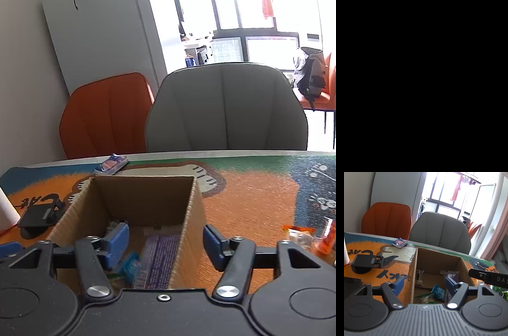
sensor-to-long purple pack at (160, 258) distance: 24.7 cm.
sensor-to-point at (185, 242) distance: 19.9 cm.
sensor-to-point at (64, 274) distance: 21.3 cm.
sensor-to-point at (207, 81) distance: 63.1 cm.
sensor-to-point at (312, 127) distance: 189.3 cm.
